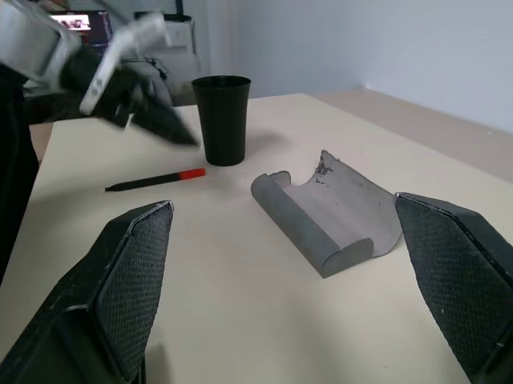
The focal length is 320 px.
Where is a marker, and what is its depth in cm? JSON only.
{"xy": [156, 178], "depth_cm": 42.1}
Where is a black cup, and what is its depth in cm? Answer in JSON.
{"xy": [222, 118], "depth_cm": 41.7}
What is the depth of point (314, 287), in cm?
26.5
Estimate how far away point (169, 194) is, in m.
0.398
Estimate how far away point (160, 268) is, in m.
0.089
